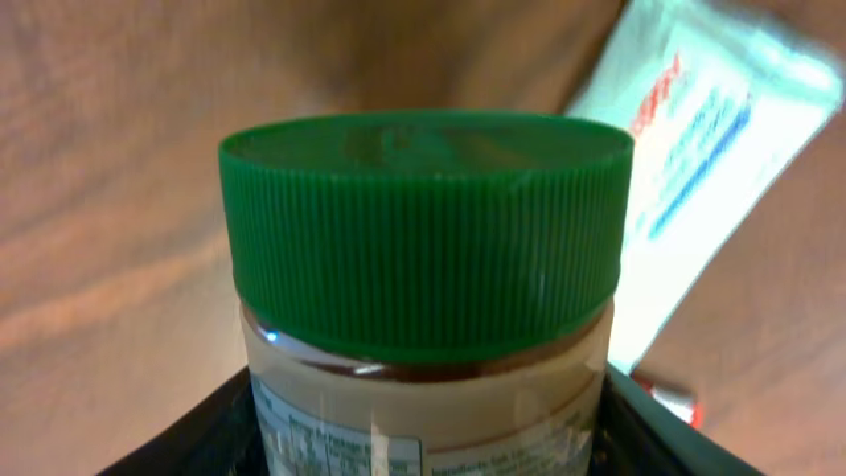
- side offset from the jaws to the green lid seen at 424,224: right 0.1 cm
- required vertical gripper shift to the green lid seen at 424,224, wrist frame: up 5.1 cm
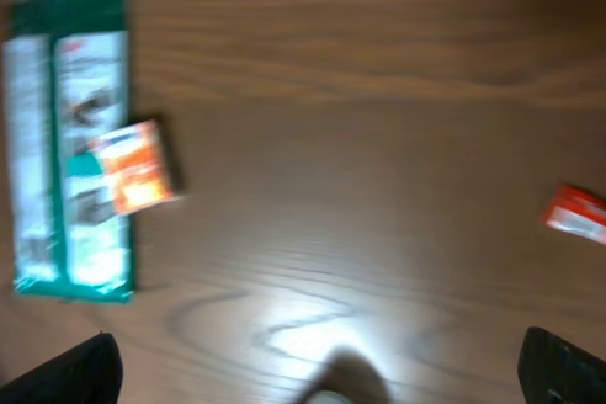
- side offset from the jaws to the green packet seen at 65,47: left 23.9 cm
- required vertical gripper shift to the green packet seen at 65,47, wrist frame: up 6.4 cm
